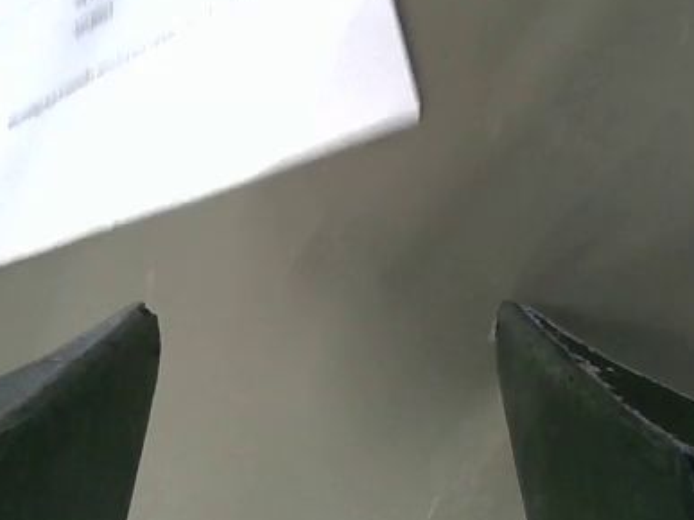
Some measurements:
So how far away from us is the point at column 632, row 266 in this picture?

Its depth is about 5.4 inches.

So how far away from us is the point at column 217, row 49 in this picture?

Its depth is about 7.5 inches.

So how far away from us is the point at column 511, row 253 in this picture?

Its depth is about 6.0 inches.

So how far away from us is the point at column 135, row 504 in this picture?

Its depth is about 9.0 inches.

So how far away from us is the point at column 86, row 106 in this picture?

Its depth is about 8.8 inches.

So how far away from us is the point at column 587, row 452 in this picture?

Its depth is about 3.9 inches.

